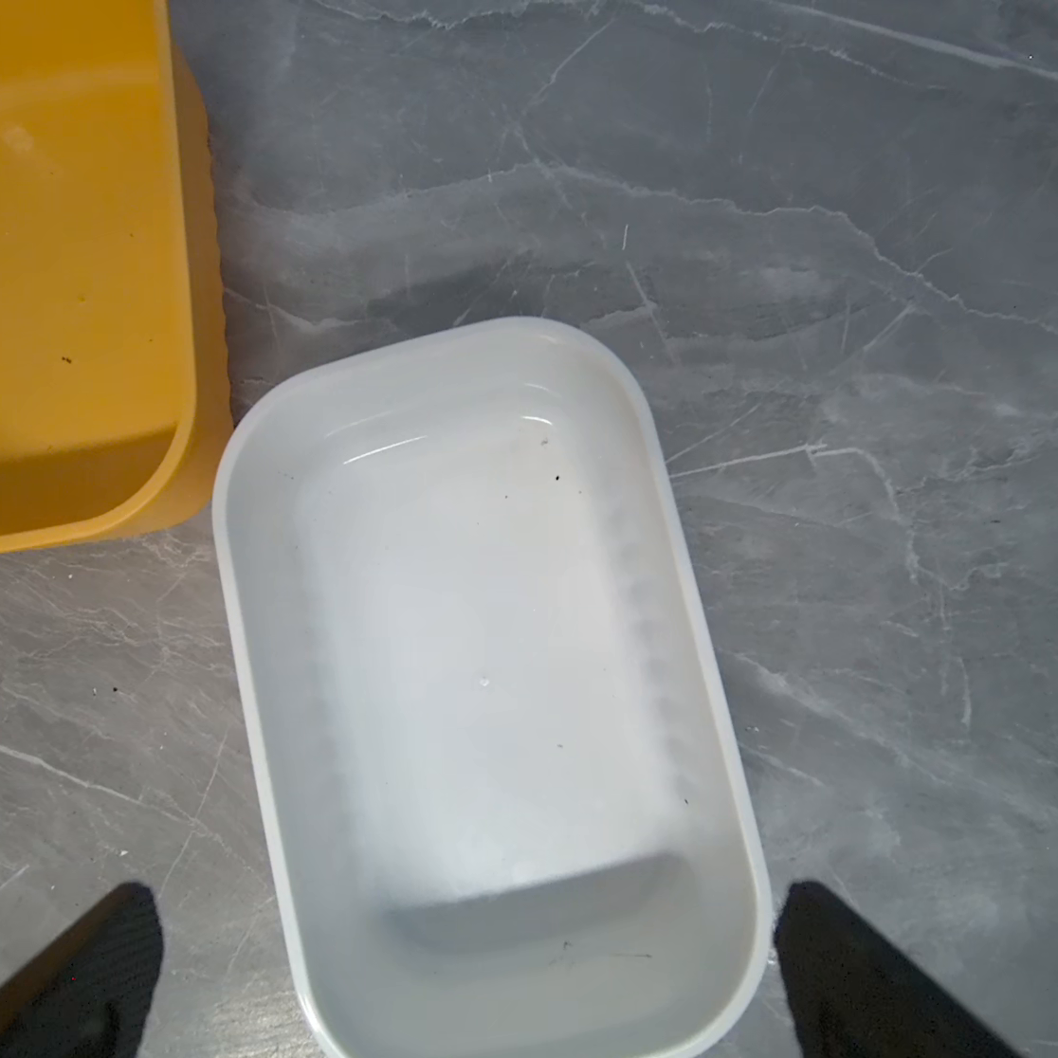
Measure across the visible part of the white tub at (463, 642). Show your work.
Actual size ≈ 16.3 cm
Opposite edges: (252, 761), (719, 668)
Size in pixels = √((719 − 252)² + (761 − 668)²) = 476 px
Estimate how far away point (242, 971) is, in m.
0.28
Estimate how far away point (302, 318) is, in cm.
31.0
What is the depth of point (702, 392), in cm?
29.3
